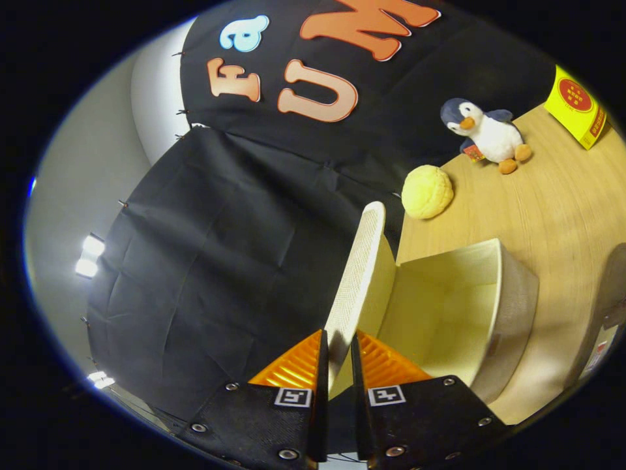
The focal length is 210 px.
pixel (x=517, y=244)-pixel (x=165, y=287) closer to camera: pixel (x=517, y=244)
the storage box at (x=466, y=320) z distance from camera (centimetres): 28
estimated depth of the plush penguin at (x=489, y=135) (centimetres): 29
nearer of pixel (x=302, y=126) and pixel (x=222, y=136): pixel (x=302, y=126)
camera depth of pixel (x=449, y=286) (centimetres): 34
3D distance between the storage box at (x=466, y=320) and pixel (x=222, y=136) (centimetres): 136
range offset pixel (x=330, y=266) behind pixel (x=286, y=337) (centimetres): 15
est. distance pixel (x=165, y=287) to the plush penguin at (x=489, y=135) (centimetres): 119
